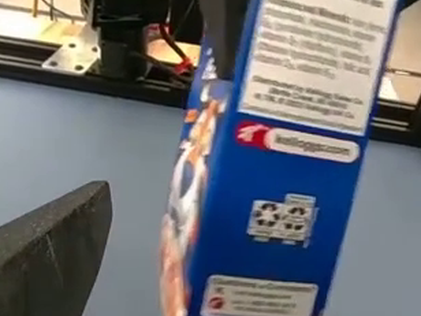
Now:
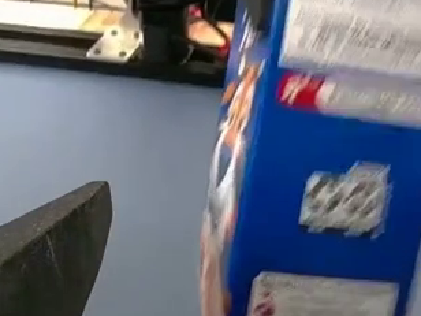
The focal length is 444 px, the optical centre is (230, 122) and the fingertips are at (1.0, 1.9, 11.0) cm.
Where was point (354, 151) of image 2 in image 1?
[292, 180]
